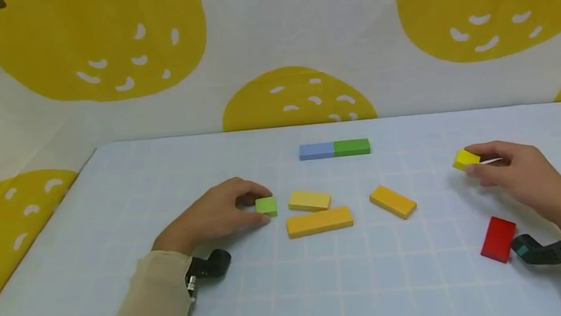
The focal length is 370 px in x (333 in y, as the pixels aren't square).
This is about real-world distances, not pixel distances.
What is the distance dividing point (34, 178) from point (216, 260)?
328 mm

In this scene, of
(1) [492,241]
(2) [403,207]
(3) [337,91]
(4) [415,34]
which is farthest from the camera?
(3) [337,91]

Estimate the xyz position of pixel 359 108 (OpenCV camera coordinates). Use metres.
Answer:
(0.151, -0.105, 0.686)

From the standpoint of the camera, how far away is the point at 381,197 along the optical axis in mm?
537

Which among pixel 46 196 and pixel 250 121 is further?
pixel 250 121

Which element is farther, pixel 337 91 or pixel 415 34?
pixel 337 91

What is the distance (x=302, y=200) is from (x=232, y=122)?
260 mm

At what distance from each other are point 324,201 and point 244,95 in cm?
27.3

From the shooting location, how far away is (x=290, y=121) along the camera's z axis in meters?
0.71

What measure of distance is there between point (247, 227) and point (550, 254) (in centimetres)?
36.7

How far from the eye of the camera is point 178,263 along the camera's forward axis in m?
0.43

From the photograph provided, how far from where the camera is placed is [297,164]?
625 millimetres

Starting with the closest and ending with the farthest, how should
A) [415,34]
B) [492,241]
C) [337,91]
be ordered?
[492,241] < [415,34] < [337,91]

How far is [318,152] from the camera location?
641 millimetres

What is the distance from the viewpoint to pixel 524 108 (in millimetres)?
644

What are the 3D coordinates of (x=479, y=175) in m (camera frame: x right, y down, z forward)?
(0.266, 0.026, 0.474)

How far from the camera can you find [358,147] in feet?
2.02

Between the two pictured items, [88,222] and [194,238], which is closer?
[194,238]

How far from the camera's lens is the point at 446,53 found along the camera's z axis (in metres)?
0.59

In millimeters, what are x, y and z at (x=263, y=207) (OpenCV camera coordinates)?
(-24, 80, 551)

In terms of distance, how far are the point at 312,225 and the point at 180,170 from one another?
278 millimetres

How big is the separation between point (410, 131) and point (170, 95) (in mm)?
444

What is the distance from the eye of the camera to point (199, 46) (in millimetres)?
608
